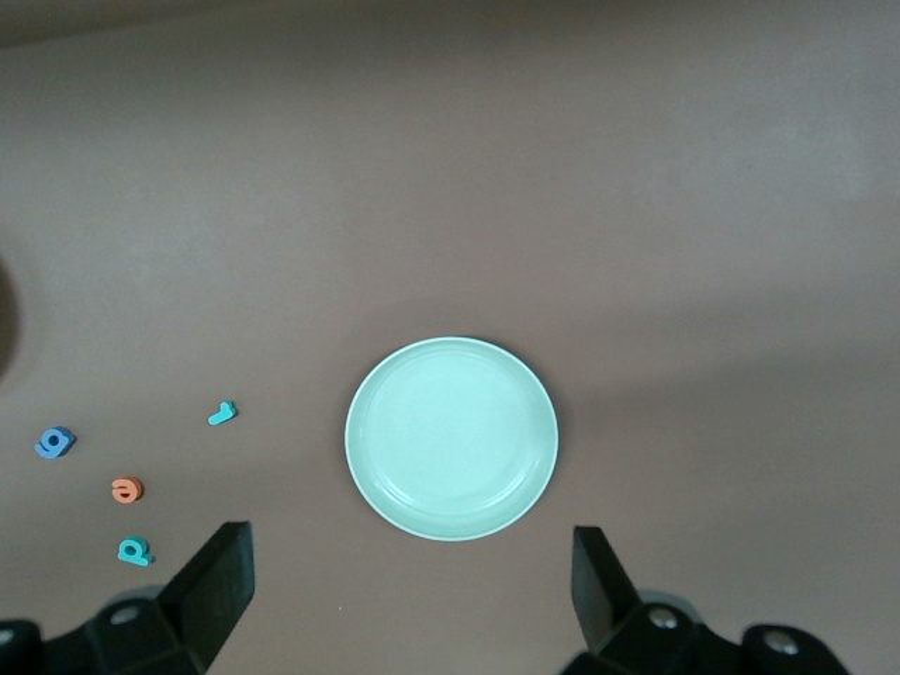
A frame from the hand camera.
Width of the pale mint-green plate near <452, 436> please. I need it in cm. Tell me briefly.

Close to 19.8 centimetres.

